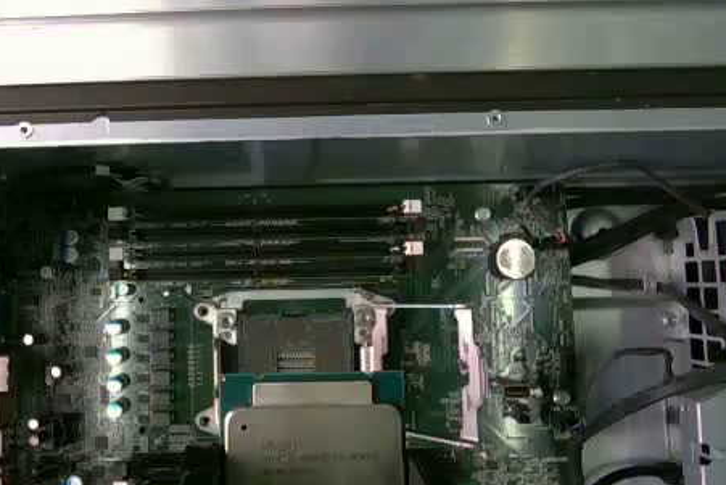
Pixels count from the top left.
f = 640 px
Q: How wide do my fingers need to spread to hold the coin battery (centimetres)? Return JSON.
A: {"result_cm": 2.4}
Q: What distance separates the cpu cover from the camera (centimetres)? Return JSON.
A: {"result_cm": 32.5}
Q: how far away is the green motherboard from the camera in this shot
In centimetres, please. Return JSON.
A: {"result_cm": 32.9}
